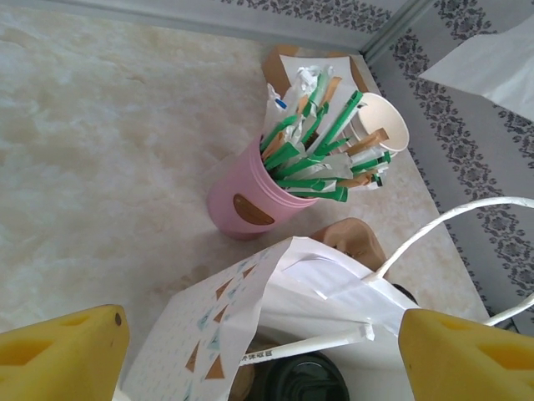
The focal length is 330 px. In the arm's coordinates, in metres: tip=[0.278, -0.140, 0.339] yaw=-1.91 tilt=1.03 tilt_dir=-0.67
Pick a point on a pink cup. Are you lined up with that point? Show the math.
Pink cup: at (247, 204)
Spot straight below the gripper: (116, 360)
Offset right in the image ≈ 0.099 m
Offset up in the image ≈ 0.167 m
Image right, in the arm's axes = (cos(yaw), sin(yaw)) = (cos(-1.91), sin(-1.91)) = (-0.333, -0.943)
Image up, in the arm's axes = (-sin(yaw), cos(yaw)) = (0.943, -0.333)
Move = offset right × image right + offset up × image up = 0.099 × (-0.333, -0.943) + 0.167 × (0.943, -0.333) = (0.125, -0.149) m
New position = tip + move = (0.278, -0.140) + (0.125, -0.149) = (0.403, -0.289) m
Length of the move = √(0.125² + (-0.149)²) = 0.194 m
Lined up (within 0.02 m)? 0.194 ≥ 0.02, so no
